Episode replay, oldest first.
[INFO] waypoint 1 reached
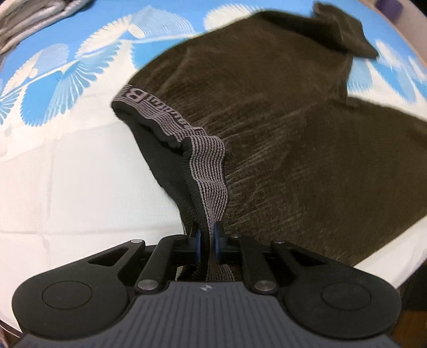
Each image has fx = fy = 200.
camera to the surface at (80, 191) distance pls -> About 22.3 centimeters
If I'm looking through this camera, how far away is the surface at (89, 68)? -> About 29.5 centimeters
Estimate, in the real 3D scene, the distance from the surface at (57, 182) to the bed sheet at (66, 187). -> About 2.2 centimeters
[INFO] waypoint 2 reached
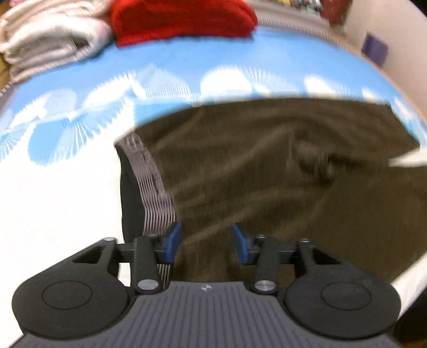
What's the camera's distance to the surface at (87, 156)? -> About 30.6 centimeters
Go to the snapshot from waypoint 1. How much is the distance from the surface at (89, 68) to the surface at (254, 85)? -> About 31.8 centimeters
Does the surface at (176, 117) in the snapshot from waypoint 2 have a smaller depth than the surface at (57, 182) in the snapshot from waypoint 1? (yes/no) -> No
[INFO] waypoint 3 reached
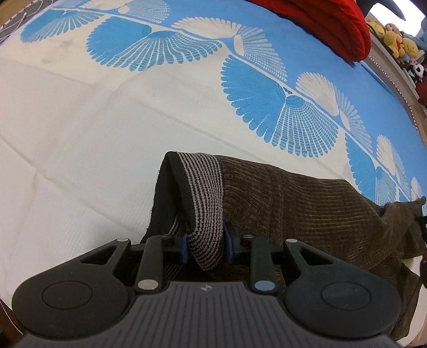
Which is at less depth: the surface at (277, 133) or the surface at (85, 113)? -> The surface at (85, 113)
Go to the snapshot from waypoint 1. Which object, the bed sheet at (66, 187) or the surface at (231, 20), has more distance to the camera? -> The surface at (231, 20)
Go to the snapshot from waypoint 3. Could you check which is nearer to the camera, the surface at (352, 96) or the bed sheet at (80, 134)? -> The bed sheet at (80, 134)
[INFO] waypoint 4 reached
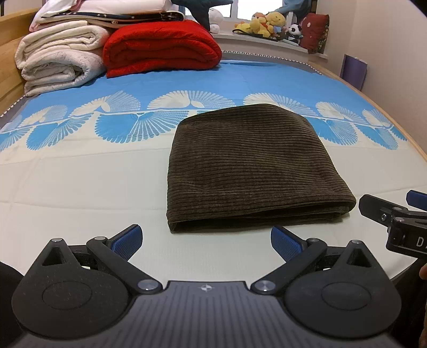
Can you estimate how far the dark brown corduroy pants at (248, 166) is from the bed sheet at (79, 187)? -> About 31.8 centimeters
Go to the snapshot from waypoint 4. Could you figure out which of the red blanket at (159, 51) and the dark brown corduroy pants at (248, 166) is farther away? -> The red blanket
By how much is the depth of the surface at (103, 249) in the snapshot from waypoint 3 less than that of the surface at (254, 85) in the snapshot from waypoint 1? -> 13.9 centimeters
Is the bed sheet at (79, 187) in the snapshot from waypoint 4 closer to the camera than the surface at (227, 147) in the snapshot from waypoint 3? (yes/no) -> No
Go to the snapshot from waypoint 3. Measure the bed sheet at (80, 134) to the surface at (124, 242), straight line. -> About 18.5 centimeters
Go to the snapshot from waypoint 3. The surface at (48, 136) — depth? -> About 19.0 centimeters
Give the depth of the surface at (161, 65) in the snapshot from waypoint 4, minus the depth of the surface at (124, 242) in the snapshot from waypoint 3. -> 72.9 centimeters
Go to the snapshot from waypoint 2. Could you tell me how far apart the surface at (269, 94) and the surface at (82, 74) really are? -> About 58.0 centimeters
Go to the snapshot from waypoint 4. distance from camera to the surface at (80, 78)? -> About 72.4 centimeters
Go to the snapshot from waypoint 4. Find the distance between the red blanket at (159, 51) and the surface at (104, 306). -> About 96.8 centimeters
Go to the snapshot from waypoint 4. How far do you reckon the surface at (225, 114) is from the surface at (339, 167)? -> About 30.7 centimeters
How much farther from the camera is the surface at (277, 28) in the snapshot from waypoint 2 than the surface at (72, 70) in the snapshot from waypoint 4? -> 16.1 centimeters
